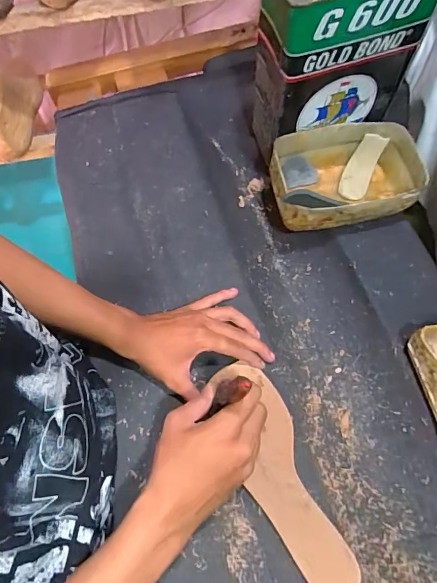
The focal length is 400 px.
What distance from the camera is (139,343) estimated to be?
0.44m

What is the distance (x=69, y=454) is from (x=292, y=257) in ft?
1.32

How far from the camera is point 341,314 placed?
1.778ft

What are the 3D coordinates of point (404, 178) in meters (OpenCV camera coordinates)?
(0.247, -0.151, 0.568)

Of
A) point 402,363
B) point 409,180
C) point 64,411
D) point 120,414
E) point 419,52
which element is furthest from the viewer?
point 419,52

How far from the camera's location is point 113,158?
62.2 centimetres

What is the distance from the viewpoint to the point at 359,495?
450 mm

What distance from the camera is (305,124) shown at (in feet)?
1.78

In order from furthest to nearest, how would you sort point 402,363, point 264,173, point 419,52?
1. point 419,52
2. point 264,173
3. point 402,363

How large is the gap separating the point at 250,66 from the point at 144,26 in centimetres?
53.4

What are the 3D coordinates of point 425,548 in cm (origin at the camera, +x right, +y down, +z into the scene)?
(21.3, 26.8, 43.5)

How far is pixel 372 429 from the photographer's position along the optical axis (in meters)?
0.49

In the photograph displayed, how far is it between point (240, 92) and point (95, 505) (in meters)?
0.65

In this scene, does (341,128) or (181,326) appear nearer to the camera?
(181,326)

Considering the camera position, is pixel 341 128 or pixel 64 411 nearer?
pixel 64 411

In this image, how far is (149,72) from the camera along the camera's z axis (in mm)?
710

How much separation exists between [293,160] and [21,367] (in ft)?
1.52

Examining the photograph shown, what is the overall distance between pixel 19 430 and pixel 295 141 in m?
0.48

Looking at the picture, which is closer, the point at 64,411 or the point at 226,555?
the point at 64,411

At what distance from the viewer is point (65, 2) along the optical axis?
1.585ft

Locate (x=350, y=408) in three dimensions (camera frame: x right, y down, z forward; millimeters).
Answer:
(156, 142, 497)

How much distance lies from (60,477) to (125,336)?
6.80 inches

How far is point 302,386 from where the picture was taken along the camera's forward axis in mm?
490
